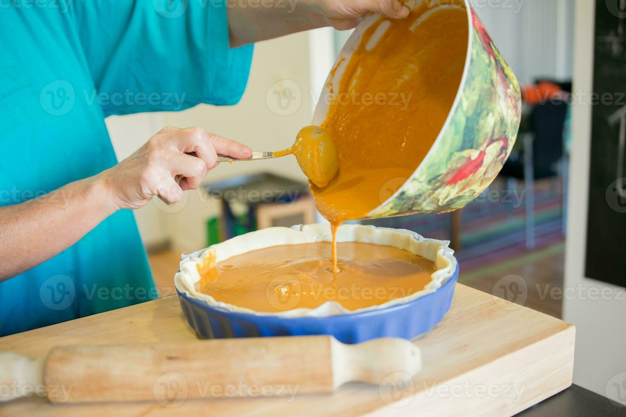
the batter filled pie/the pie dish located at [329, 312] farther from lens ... The batter filled pie.
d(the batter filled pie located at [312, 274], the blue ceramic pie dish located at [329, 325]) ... 5.7in.
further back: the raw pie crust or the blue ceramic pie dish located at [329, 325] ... The raw pie crust.
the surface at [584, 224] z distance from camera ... 53.2in.
